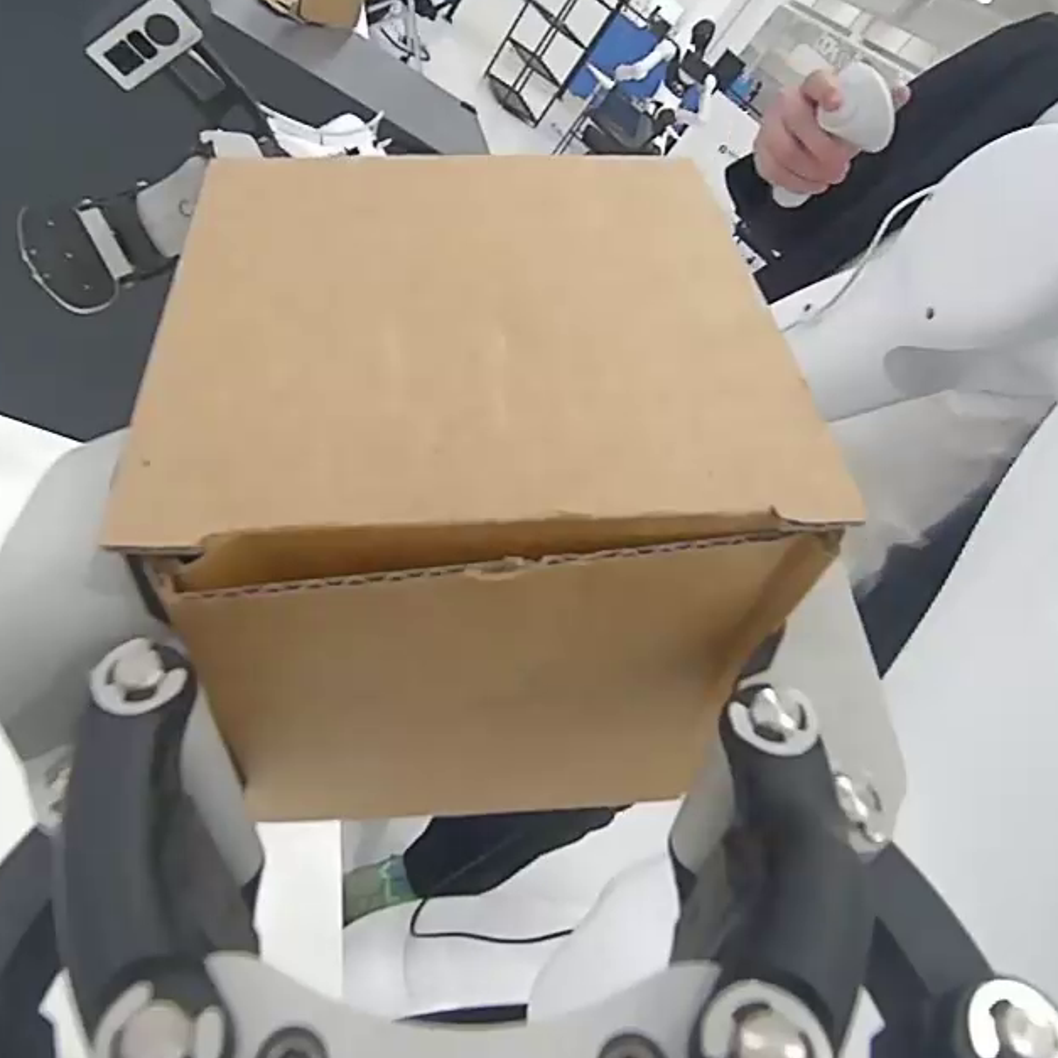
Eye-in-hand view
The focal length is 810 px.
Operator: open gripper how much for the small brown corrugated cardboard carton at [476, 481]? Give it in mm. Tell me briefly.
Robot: 79 mm
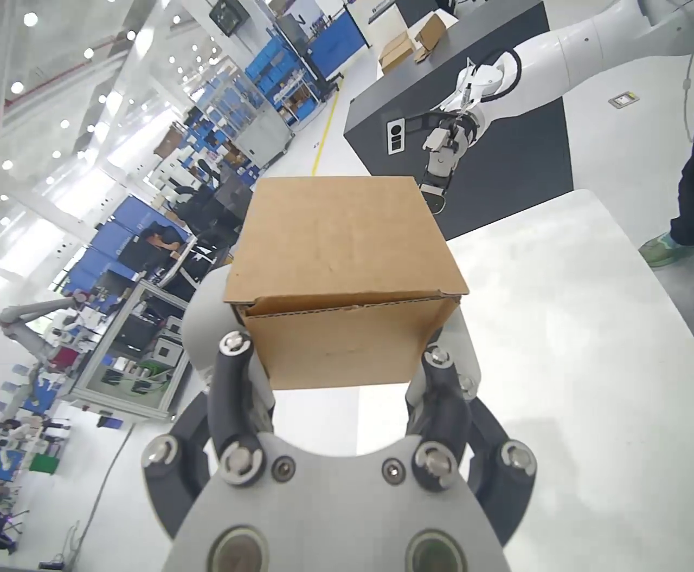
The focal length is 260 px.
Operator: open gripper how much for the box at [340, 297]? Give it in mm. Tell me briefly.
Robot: 82 mm
